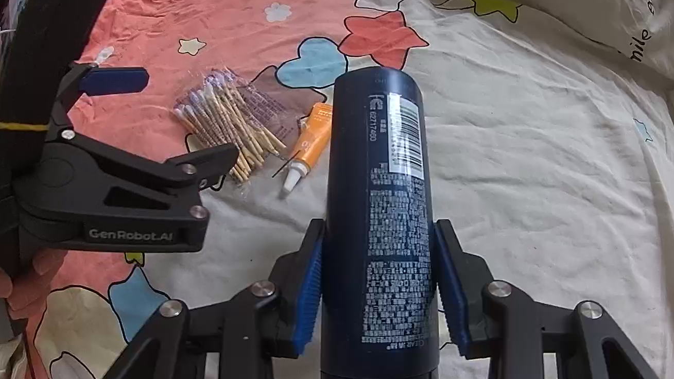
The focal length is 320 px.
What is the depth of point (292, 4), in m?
0.30
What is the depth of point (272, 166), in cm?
19.9
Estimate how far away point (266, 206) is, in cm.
18.4
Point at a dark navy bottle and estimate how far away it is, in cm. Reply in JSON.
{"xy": [380, 342], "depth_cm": 8.0}
